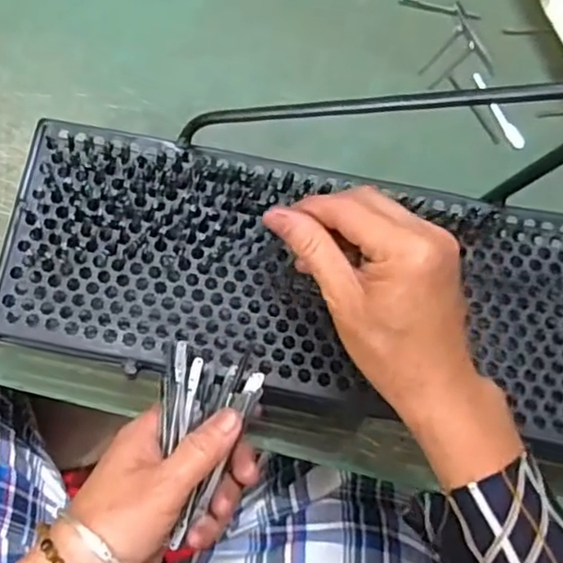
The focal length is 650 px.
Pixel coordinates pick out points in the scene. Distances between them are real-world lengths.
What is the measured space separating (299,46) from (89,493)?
385 mm

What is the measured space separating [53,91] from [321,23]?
230 millimetres

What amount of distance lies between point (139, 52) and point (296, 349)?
27.4 centimetres

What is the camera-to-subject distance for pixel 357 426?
18.11 inches

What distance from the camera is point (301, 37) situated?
1.764ft

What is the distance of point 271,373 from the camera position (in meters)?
0.39

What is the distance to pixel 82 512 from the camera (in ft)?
1.05

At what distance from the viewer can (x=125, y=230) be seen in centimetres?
39.3

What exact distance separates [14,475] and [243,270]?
0.862ft

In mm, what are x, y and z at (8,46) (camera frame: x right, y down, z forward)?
(-215, -185, 471)

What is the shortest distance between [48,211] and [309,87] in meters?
0.25

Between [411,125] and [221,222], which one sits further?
[411,125]

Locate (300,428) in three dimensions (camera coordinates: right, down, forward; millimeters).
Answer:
(8, 98, 457)

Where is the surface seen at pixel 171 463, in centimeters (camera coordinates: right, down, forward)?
(-6.0, 9.4, 34.1)

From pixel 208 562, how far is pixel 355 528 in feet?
0.36

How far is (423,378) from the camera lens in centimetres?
32.7

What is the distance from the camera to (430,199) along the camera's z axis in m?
0.44

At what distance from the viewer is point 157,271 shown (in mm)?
396

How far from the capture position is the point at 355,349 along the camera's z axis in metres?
0.34
